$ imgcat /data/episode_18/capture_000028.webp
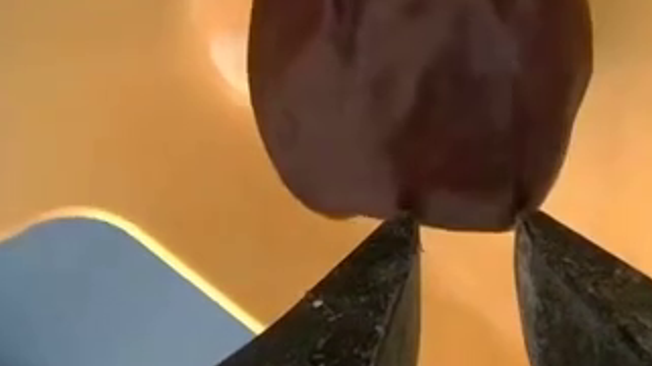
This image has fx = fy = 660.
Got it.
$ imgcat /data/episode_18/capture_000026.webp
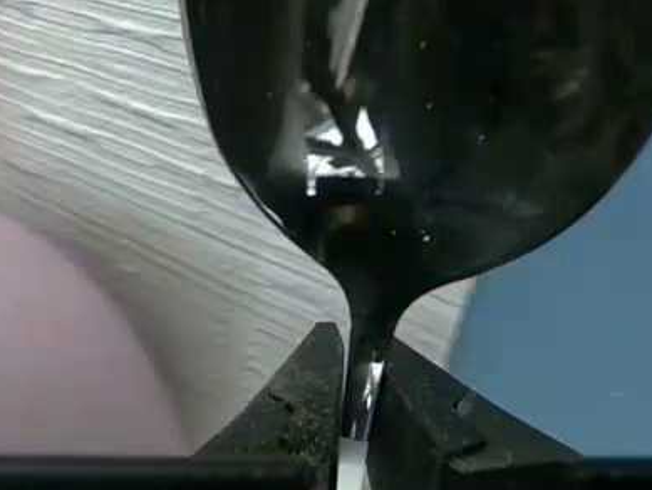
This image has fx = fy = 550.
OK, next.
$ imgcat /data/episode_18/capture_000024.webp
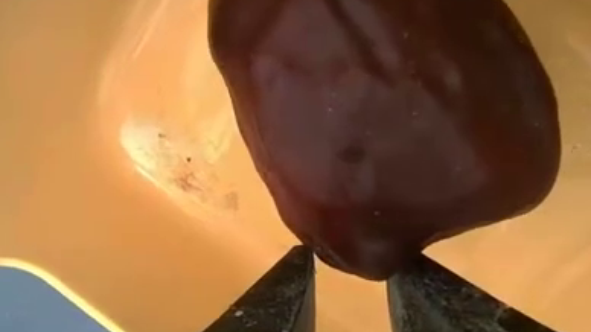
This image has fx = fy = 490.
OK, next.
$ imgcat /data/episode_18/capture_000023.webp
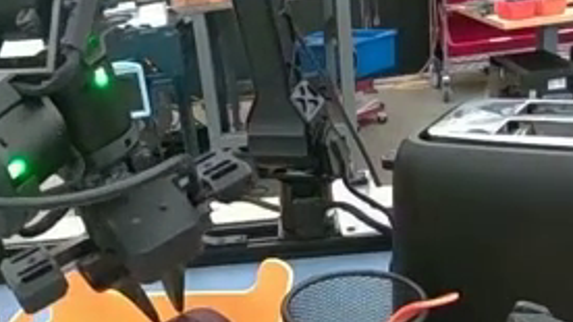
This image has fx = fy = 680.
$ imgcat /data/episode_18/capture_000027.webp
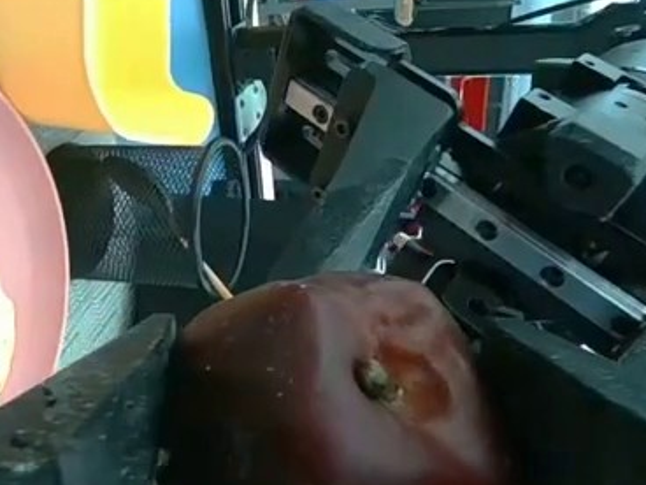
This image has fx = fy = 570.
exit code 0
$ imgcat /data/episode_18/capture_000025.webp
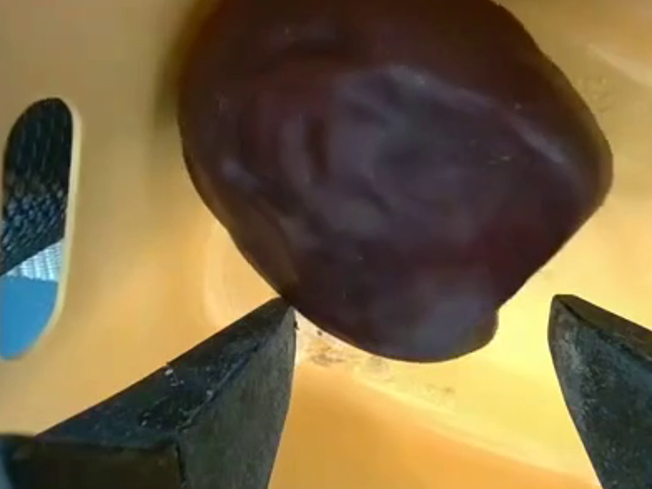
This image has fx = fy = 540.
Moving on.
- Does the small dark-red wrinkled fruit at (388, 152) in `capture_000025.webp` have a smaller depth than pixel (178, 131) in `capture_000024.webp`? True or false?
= true
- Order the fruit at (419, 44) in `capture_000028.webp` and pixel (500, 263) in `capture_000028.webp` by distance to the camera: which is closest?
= fruit at (419, 44) in `capture_000028.webp`
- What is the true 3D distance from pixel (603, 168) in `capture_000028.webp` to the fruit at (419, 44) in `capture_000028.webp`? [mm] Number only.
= 79
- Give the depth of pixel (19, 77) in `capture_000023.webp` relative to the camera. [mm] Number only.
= 350
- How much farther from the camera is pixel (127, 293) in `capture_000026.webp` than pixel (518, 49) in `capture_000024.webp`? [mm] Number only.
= 75
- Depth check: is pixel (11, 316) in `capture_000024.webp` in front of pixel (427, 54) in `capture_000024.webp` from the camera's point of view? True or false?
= false
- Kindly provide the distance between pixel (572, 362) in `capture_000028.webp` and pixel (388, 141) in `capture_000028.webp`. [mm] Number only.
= 44
